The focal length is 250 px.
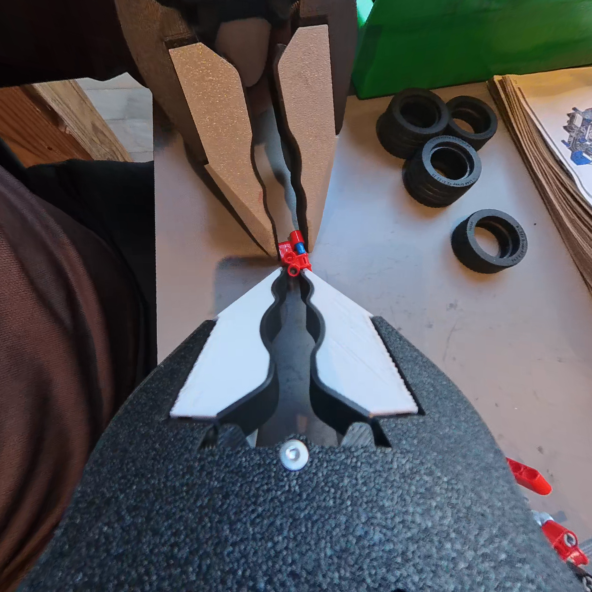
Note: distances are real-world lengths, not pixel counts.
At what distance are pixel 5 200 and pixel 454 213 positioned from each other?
30.5 cm

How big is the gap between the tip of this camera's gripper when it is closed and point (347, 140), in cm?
11.9

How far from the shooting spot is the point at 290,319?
0.15 metres

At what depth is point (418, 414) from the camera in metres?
0.06

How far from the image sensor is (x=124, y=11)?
9.0 cm

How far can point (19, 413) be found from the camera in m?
0.14

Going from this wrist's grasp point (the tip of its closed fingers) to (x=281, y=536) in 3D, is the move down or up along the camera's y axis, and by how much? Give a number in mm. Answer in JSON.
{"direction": "down", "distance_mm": 54}

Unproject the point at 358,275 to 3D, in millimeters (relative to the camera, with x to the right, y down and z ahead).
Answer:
(41, -13, 164)

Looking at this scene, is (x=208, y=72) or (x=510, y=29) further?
(x=510, y=29)

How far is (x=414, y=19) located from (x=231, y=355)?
0.22 meters

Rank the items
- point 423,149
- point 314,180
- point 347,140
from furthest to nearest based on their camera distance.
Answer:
1. point 347,140
2. point 423,149
3. point 314,180

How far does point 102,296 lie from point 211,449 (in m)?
0.20

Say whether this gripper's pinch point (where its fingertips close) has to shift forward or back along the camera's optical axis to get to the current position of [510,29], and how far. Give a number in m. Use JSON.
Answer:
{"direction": "forward", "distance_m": 0.022}

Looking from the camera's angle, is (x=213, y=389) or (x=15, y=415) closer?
(x=213, y=389)

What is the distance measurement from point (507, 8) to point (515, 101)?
0.206ft

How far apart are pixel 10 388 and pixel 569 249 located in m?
0.36

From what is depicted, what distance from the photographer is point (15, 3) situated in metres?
0.16

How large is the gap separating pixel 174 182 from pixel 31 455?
0.597 feet

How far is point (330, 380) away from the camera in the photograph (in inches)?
2.83

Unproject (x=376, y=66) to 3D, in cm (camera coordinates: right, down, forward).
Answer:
(5.7, -16.2, 17.5)

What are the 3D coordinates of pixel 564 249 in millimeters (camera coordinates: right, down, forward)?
(195, -34, 181)

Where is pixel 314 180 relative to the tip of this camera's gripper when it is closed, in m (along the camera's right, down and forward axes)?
(0.010, -0.047, -0.021)

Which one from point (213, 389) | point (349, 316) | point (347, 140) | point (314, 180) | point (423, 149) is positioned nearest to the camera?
point (213, 389)

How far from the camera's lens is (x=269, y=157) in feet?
0.59

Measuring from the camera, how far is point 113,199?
10.92 inches

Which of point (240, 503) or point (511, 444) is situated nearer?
point (240, 503)

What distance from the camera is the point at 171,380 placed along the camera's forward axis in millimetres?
71
